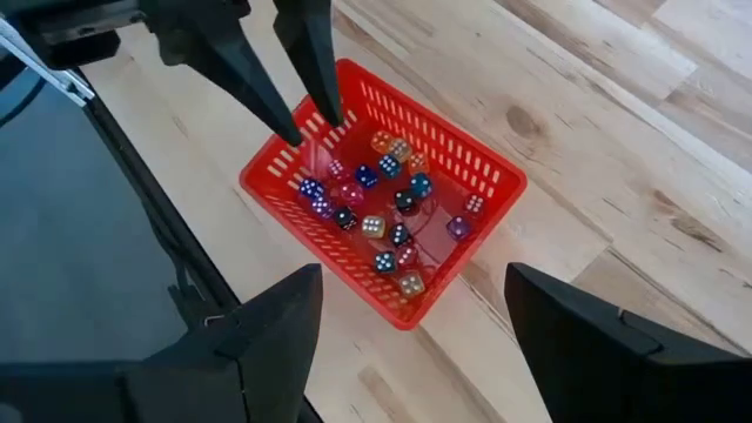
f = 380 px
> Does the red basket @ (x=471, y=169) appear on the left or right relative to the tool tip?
right
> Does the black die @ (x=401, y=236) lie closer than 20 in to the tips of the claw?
yep
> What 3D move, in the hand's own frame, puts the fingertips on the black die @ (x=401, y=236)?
0.1 in to the right, 2.1 in down and 5.8 in forward
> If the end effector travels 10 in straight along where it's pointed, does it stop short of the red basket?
nope
